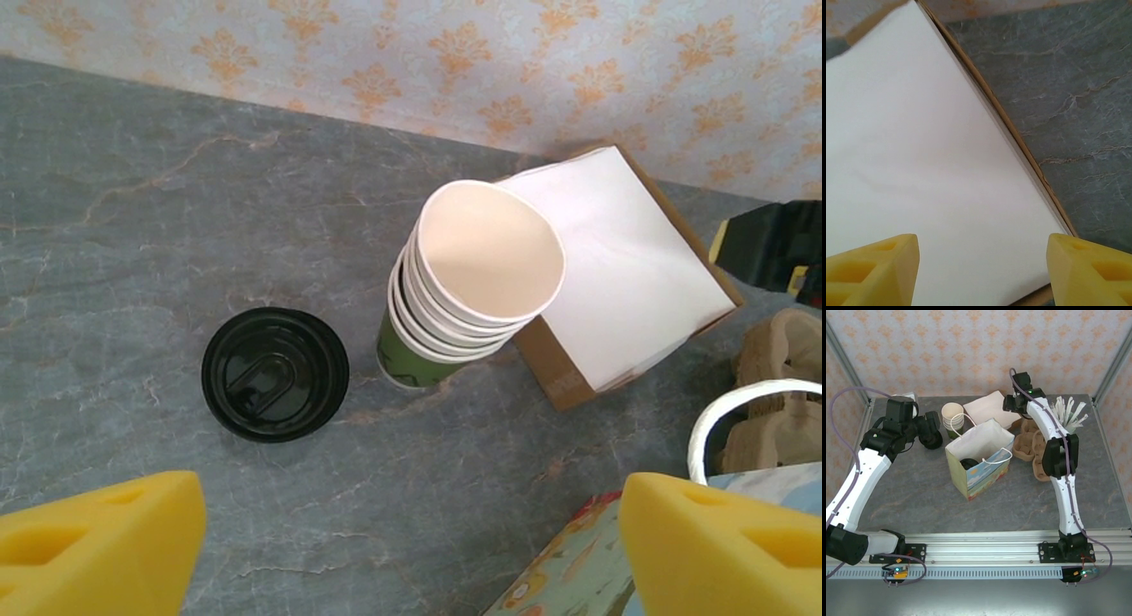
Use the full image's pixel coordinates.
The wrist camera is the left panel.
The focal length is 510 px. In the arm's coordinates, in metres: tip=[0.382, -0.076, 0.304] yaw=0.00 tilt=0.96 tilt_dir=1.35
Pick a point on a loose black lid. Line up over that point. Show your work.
Loose black lid: at (274, 374)
Where the gripper would land: (292, 548)
Gap right in the image ≈ -0.025 m
Gap up in the image ≈ 0.107 m
Image right, in the arm's axes = (cos(yaw), sin(yaw)) = (cos(0.00), sin(0.00)) = (1.000, 0.000)
Image up, in the arm's axes = (-sin(yaw), cos(yaw)) = (0.000, 1.000)
Move = gap right * image right + gap up * image up = -0.025 * (1.000, 0.000) + 0.107 * (0.000, 1.000) = (-0.025, 0.107) m
Target = tip + move = (0.382, -0.076) + (-0.025, 0.107) = (0.357, 0.031) m
Length of the move = sqrt((-0.025)^2 + 0.107^2) = 0.110 m
Already lined up (within 0.02 m)? 0.110 >= 0.02, so no
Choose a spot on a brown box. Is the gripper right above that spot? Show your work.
Brown box: at (566, 379)
Where the gripper would land: (292, 548)
Gap right in the image ≈ 0.204 m
Gap up in the image ≈ 0.125 m
Image right, in the arm's axes = (cos(yaw), sin(yaw)) = (cos(0.00), sin(0.00)) = (1.000, 0.000)
Image up, in the arm's axes = (-sin(yaw), cos(yaw)) = (0.000, 1.000)
Move = gap right * image right + gap up * image up = 0.204 * (1.000, 0.000) + 0.125 * (0.000, 1.000) = (0.204, 0.125) m
Target = tip + move = (0.382, -0.076) + (0.204, 0.125) = (0.586, 0.049) m
Length of the move = sqrt(0.204^2 + 0.125^2) = 0.239 m
Lined up (within 0.02 m)? 0.239 >= 0.02, so no
